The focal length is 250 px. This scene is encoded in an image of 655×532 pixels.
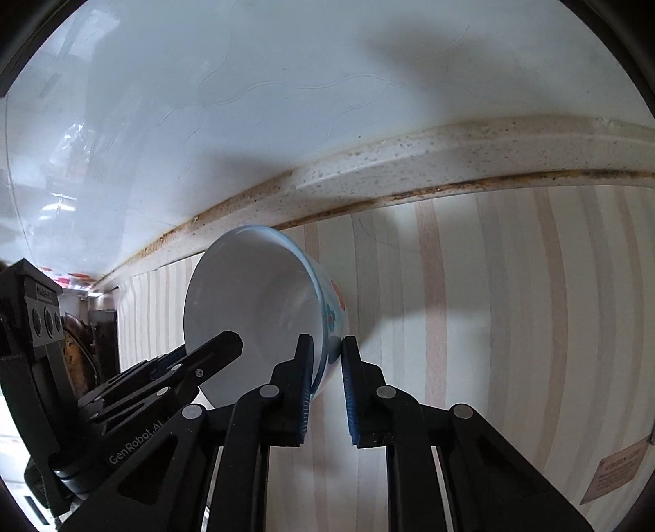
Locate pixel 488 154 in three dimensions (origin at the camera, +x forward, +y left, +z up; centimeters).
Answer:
(10.2, -8.7, 6.6)

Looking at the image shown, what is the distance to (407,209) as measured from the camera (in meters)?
0.152

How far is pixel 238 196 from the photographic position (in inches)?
6.63

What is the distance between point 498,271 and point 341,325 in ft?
0.314

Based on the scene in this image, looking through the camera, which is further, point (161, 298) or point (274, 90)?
point (161, 298)

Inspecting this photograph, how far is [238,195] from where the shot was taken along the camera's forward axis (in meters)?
0.168

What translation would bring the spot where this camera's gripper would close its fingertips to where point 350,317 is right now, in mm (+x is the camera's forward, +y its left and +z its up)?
(35, -15, 10)

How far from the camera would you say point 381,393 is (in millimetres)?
75

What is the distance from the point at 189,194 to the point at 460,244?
0.185 m

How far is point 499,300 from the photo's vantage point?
11.9cm

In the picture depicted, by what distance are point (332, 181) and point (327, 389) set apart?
13.8 cm

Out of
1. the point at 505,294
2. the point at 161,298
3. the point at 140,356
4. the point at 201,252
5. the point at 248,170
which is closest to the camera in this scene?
the point at 505,294

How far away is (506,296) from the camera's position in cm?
11.7

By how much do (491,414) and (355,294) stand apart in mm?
120

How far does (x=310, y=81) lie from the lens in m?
0.077

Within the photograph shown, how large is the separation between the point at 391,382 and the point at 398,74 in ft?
0.536

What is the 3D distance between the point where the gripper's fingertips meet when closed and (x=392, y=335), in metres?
0.045

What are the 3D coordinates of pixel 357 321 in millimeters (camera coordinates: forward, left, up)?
(161, -21, -29)

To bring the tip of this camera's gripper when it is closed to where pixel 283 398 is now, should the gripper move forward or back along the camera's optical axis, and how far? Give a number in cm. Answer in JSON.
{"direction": "back", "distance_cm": 5.3}

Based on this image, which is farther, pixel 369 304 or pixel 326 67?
pixel 369 304

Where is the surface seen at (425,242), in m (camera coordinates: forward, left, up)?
(0.145, -0.061, 0.021)

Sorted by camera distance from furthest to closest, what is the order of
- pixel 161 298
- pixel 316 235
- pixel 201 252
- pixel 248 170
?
pixel 161 298 → pixel 201 252 → pixel 316 235 → pixel 248 170

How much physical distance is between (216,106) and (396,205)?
0.121 meters

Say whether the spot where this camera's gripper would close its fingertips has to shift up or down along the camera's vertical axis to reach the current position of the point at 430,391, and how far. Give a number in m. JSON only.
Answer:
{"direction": "down", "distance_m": 0.033}

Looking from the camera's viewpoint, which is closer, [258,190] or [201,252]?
[258,190]

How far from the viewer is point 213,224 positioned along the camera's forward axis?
7.55 inches

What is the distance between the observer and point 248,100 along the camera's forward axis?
0.276 ft
